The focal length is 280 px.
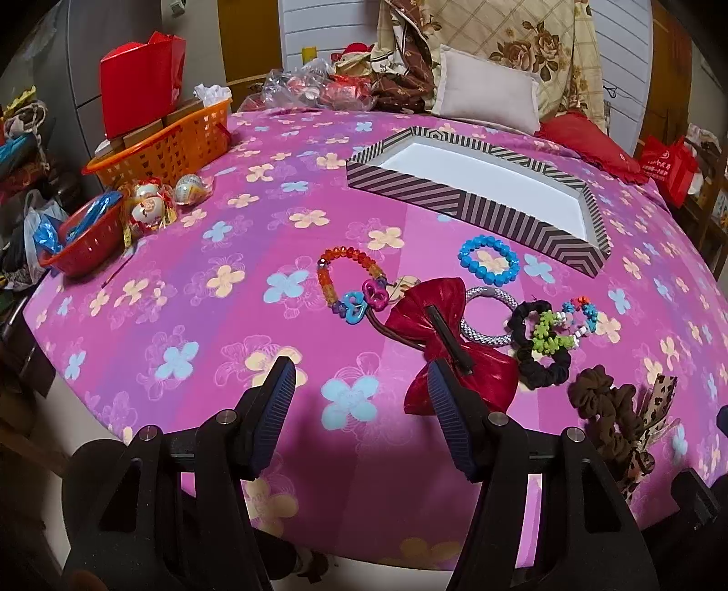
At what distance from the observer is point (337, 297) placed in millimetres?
221

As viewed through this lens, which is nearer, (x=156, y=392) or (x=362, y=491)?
(x=362, y=491)

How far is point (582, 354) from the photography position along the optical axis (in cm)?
17.5

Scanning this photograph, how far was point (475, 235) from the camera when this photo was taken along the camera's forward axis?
274 millimetres

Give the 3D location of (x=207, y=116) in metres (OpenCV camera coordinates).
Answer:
(-0.291, -0.347, 0.395)

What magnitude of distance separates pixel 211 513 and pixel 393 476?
0.118 m

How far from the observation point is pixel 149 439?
5.9 cm

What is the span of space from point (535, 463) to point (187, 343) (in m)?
0.233

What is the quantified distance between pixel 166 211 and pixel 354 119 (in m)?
0.517

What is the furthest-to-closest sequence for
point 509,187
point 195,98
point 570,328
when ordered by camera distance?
point 195,98
point 509,187
point 570,328

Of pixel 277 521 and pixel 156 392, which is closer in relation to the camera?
pixel 277 521

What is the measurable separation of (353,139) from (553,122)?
791 millimetres

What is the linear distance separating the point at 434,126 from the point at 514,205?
14.81 inches

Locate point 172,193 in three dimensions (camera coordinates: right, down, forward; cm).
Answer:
(-26.8, -14.9, 31.5)

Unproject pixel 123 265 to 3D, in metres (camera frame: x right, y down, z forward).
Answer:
(-0.304, -0.041, 0.265)

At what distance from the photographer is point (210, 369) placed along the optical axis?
0.179 m

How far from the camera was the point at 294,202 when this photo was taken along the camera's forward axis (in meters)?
0.325

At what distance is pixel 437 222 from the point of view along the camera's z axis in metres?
0.290

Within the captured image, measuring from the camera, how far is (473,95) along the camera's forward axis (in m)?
0.739

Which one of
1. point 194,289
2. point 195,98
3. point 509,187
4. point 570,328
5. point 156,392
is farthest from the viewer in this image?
point 195,98

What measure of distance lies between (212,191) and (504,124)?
93.0cm

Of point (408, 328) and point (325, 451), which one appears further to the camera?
point (408, 328)

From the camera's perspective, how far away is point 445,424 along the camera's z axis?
92 millimetres
